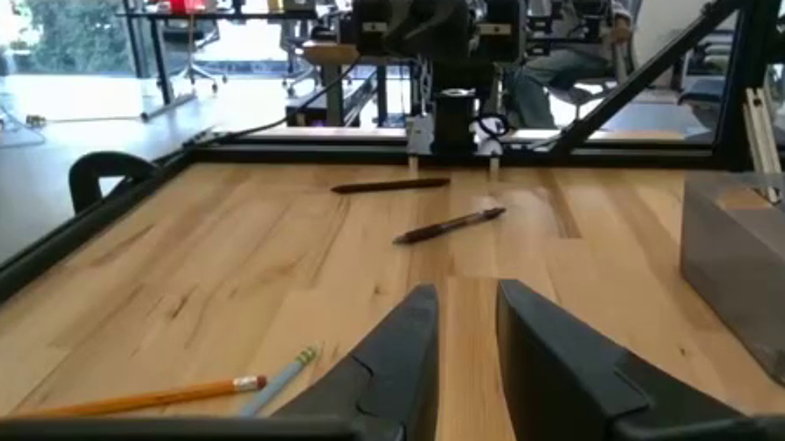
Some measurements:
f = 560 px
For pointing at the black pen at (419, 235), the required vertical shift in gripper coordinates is down.
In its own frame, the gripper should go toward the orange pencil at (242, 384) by 118 mm to the left and 169 mm down.
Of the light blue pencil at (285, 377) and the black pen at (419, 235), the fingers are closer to the light blue pencil.
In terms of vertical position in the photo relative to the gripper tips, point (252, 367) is further down.
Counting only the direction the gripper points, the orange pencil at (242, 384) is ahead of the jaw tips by 198 mm.
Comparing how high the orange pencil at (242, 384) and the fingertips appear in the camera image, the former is lower.
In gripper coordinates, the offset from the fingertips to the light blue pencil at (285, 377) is 93 mm to the left, 171 mm down and 208 mm forward.
